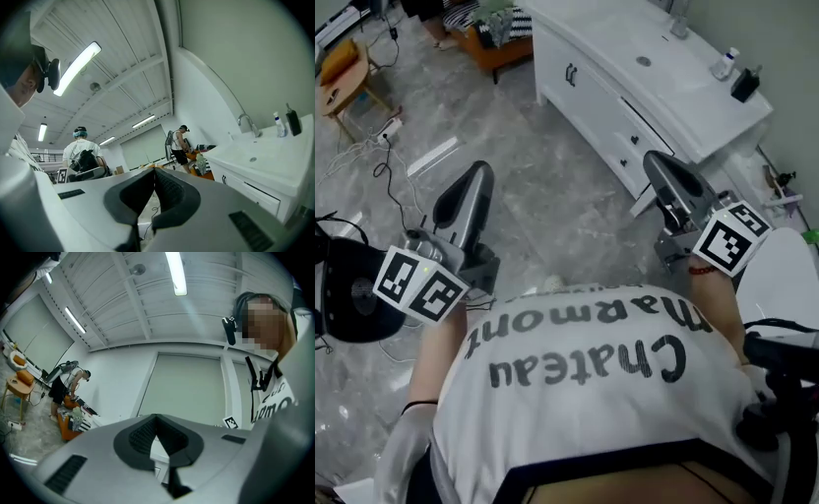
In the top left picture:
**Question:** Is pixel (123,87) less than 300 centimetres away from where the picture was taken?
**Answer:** Yes.

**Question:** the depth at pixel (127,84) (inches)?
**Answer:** 75.8 inches.

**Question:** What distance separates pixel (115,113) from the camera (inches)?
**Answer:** The depth is 111.8 inches.

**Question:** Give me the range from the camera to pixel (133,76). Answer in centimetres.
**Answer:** About 178.2 centimetres from the camera.

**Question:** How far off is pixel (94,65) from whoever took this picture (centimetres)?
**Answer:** The depth is 106.9 centimetres.

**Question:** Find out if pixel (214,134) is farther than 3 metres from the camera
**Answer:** No.

